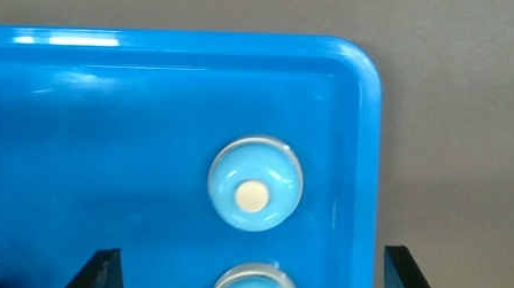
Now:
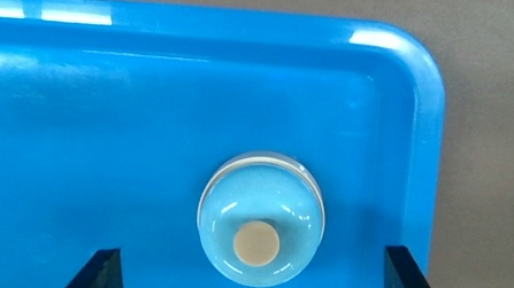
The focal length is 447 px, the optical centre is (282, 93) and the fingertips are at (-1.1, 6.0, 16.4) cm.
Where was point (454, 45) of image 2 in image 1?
[392, 49]
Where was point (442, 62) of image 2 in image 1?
[383, 62]
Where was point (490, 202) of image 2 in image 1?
[424, 165]
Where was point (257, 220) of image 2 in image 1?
[252, 181]
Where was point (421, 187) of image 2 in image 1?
[367, 153]
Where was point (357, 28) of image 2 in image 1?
[317, 41]
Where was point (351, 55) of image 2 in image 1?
[315, 61]
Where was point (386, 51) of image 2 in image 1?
[339, 56]
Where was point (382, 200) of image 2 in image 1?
[343, 167]
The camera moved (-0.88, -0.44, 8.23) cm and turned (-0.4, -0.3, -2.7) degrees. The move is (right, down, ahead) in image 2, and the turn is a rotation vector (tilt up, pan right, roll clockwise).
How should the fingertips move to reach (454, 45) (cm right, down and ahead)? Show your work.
In image 1: (392, 49)
Lens distortion: small
Without the rotation = (392, 49) rotated by (0.4, 0.3, 2.7) degrees = (397, 51)
Disparity in x = 397 − 454 = -57 px
Pixels from centre = 397 − 282 = 115 px
Depth = (focal length × move right − pixels from centre × move ahead) / disparity = (447 × (-0.88) − 115 × 8.23) / (-57) = (-393.36 − 946.45) / (-57) = -1339.81 / (-57) = 23.5 cm
Right of the camera = (x − centre x) × depth / focal length = (454 − 282) × 23.5 / 447 = 9.0 cm
Down from the camera = (y − centre y) × depth / focal length = (45 − 93) × 23.5 / 447 = -2.5 cm
From the fingertips = (right, down, depth) − fingertips = (9.0, -2.5, 23.5) − (-1.1, 6.0, 16.4) = (10.1, -8.5, 7.1) cm
Would closing now pinch that exact spot? no
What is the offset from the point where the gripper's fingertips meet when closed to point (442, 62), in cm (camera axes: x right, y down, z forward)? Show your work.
In image 1: (383, 62)
Lens distortion: small
Without the rotation = (383, 62) rotated by (0.4, 0.3, 2.7) degrees = (387, 64)
Disparity in x = 387 − 442 = -55 px
Pixels from centre = 387 − 282 = 105 px
Depth = (focal length × move right − pixels from centre × move ahead) / disparity = (447 × (-0.88) − 105 × 8.23) / (-55) = (-393.36 − 864.15) / (-55) = -1257.51 / (-55) = 22.9 cm
Right of the camera = (x − centre x) × depth / focal length = (442 − 282) × 22.9 / 447 = 8.2 cm
Down from the camera = (y − centre y) × depth / focal length = (62 − 93) × 22.9 / 447 = -1.6 cm
From the fingertips = (right, down, depth) − fingertips = (8.2, -1.6, 22.9) − (-1.1, 6.0, 16.4) = (9.3, -7.6, 6.5) cm
Would closing now pinch that exact spot? no
